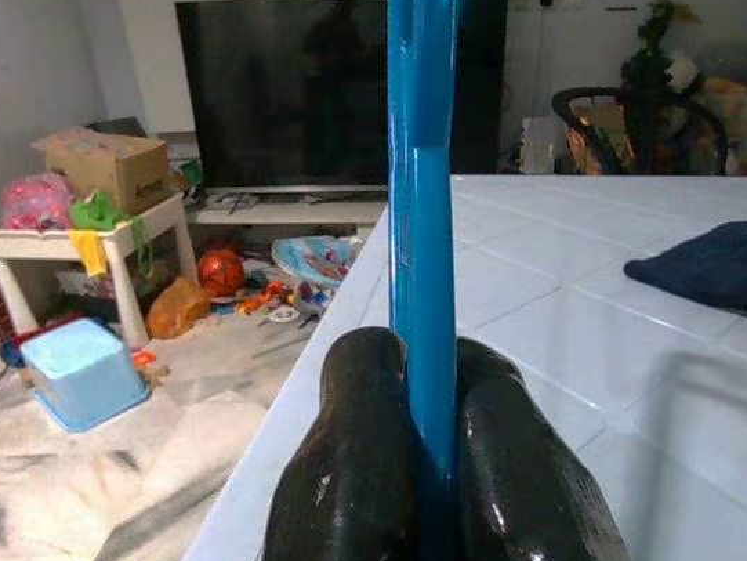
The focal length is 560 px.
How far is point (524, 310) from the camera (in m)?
0.402
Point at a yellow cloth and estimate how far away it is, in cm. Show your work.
Location: (87, 242)
Edges: (80, 230), (102, 274)
Size in the image = sqrt((102 - 80)^2 + (274 - 230)^2) = 49 px
Actual size: about 13.8 cm
Distance = focal length * actual size / size in the image = 560 * 13.8 / 49 = 157.7 cm
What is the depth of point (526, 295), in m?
0.424
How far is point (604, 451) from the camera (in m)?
0.261
